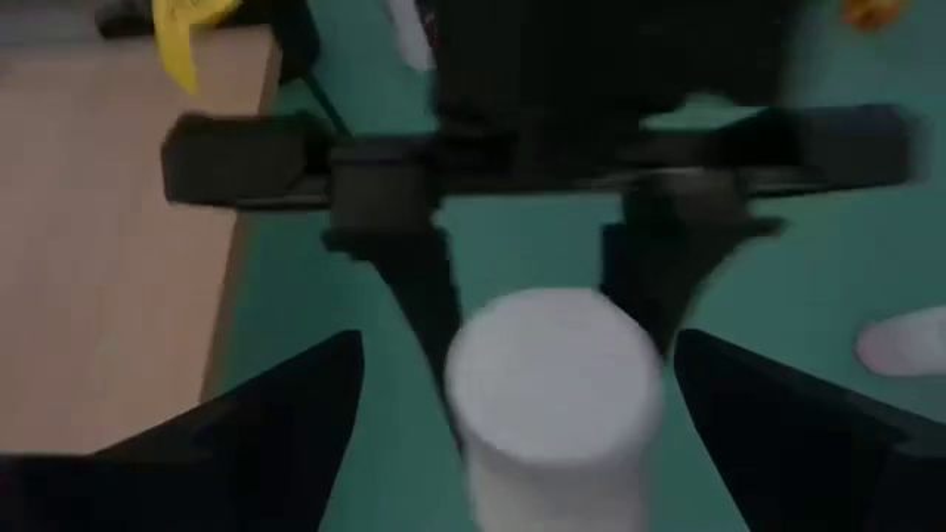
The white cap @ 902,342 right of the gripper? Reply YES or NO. YES
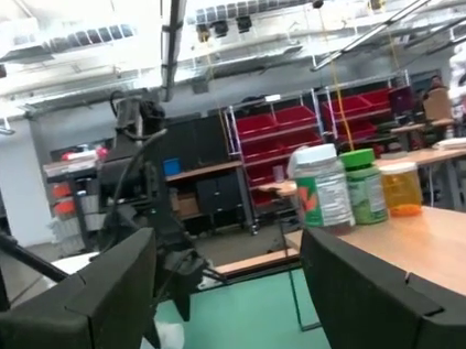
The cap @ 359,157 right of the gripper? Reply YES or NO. YES
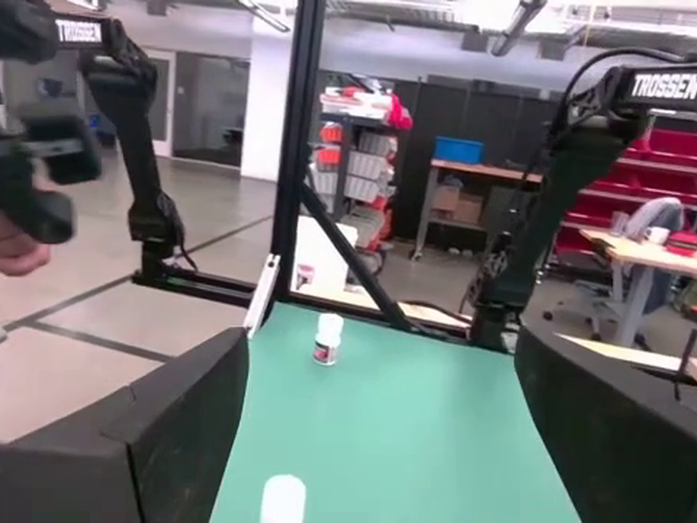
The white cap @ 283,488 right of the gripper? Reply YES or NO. NO
